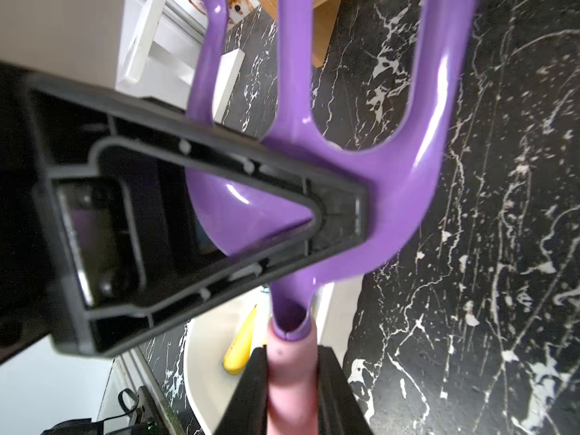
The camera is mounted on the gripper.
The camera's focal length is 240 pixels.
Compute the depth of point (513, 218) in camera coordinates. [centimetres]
15.4 cm from the camera.
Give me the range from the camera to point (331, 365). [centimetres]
About 8.0 cm from the camera.
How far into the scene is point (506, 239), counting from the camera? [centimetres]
Depth: 15.4 cm.
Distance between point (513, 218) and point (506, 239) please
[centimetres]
Estimated: 1.3 cm.
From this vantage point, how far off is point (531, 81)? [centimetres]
16.6 cm or so.
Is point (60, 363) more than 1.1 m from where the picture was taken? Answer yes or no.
no
